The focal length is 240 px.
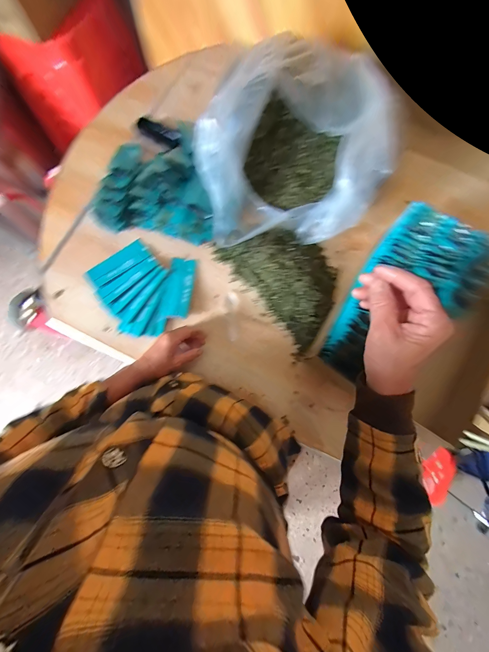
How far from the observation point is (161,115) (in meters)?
0.60

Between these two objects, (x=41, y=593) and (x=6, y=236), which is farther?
(x=6, y=236)

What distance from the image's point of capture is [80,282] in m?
0.50

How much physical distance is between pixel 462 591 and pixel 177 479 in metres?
1.67

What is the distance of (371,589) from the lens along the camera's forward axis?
192 mm

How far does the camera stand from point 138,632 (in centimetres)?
10.4

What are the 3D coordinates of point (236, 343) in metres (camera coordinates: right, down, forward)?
(-0.017, 0.035, 0.490)

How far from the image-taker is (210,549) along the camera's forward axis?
14.0cm

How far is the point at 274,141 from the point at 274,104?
5.6 centimetres

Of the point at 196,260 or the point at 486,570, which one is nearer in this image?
the point at 196,260

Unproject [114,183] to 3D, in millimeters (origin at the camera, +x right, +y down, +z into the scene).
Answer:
(-265, -291, 496)

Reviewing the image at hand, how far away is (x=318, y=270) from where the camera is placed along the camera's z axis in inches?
19.25

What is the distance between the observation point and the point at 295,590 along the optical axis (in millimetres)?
138

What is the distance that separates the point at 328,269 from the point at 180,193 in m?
0.35

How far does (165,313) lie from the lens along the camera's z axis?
1.589 ft

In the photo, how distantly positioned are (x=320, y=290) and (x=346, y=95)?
1.213 feet

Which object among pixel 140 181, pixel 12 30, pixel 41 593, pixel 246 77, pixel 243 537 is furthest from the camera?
pixel 12 30

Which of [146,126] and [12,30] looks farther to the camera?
[12,30]

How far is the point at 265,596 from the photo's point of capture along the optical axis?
0.13m

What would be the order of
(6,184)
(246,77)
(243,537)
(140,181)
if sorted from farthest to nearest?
1. (6,184)
2. (140,181)
3. (246,77)
4. (243,537)

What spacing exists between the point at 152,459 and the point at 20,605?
0.10 metres

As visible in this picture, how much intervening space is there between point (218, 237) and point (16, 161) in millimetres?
970

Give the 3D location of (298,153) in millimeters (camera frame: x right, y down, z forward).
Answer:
(116, -368, 519)
